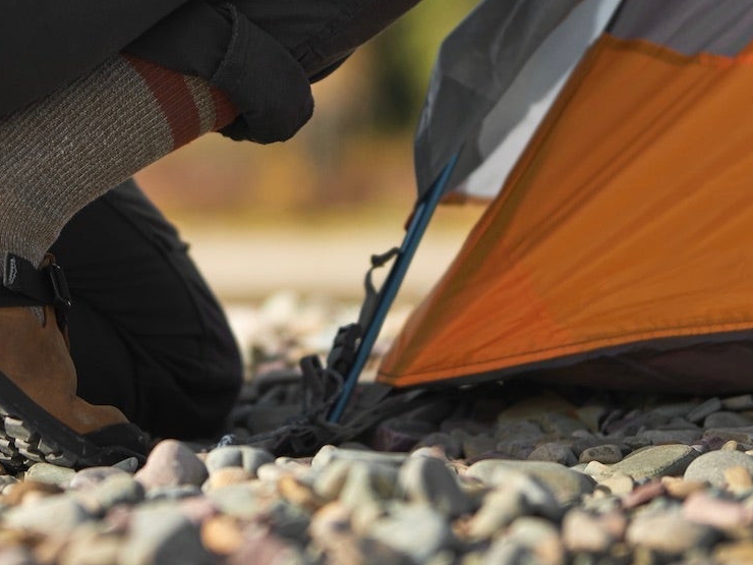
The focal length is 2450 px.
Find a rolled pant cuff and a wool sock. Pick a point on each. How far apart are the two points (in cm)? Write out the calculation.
Rolled pant cuff: at (234, 67), depth ≈ 158.3 cm
Wool sock: at (56, 156), depth ≈ 156.2 cm
Gap in the image plane ≈ 12.8 cm
Depth gap = 158.3 - 156.2 = 2.1 cm
Distance = √(gap in the image plane² + depth gap²) = √(12.8² + 2.1²) = 13.0 cm
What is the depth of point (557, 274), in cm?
181.4
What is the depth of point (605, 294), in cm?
179.4
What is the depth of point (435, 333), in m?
1.821
